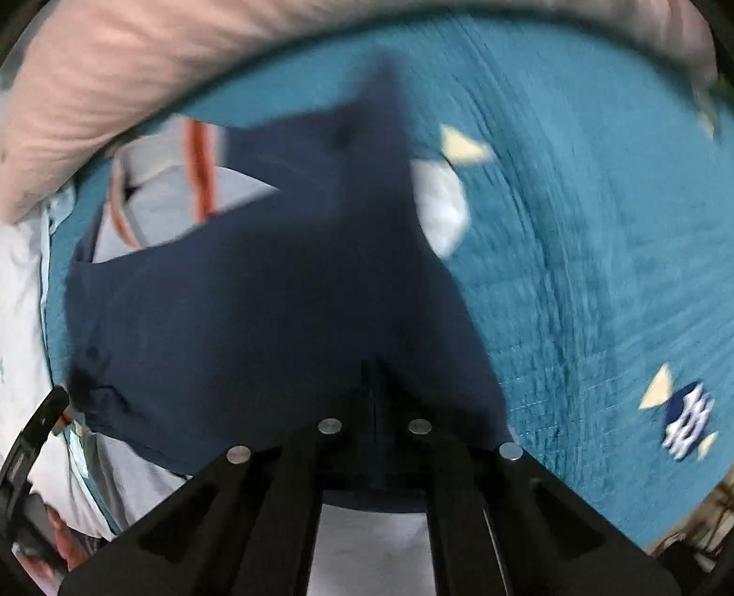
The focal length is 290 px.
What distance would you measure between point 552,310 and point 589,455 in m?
0.105

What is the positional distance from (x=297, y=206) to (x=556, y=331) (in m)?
0.165

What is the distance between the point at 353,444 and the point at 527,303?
12.2 cm

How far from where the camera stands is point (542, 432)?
0.137 meters

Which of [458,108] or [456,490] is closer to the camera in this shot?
[456,490]

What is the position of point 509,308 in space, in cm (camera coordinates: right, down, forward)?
(7.9, 0.6, 14.6)

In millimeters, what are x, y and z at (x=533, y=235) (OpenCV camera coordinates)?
(96, -36, 146)

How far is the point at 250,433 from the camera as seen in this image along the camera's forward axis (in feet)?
0.463

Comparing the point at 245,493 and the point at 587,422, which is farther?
the point at 587,422

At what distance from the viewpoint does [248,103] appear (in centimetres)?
18.9

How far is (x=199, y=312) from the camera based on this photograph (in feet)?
0.516

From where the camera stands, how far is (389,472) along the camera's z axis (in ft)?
0.215

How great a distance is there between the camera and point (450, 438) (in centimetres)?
7.2

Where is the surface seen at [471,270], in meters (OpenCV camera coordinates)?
(0.057, -0.015, 0.151)

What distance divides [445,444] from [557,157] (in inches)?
7.27

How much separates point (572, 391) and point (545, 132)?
169mm

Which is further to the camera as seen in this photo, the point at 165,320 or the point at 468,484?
the point at 165,320

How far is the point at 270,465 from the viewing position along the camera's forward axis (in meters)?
0.069

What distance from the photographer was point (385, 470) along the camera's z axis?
67 mm

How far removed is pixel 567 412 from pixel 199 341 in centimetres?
22.7

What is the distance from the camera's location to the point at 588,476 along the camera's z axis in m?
0.126
